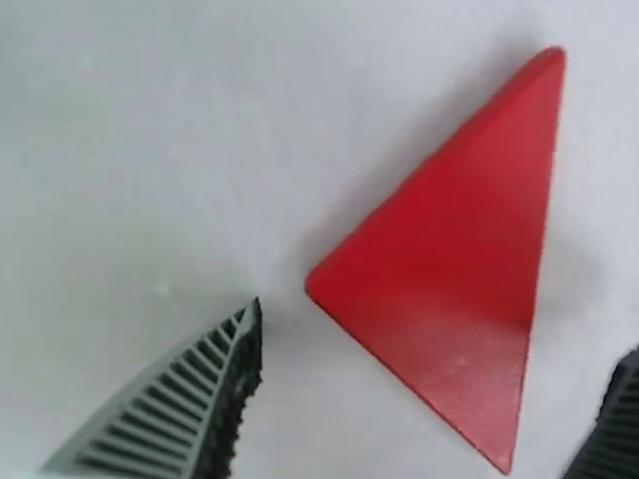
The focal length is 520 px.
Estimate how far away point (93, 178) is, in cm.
11.7
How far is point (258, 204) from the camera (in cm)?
11.8
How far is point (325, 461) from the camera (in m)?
0.141
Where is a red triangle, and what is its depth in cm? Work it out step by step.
Position in the image: (454, 261)
Edge pixels: (349, 234), (540, 262)
Span in the image = √((540 - 349)² + (262 - 234)²) = 193 px
Real span ≈ 4.3 cm
Distance from the camera = focal length · real span / span in the image = 520 · 4.3 / 193 = 11.6 cm
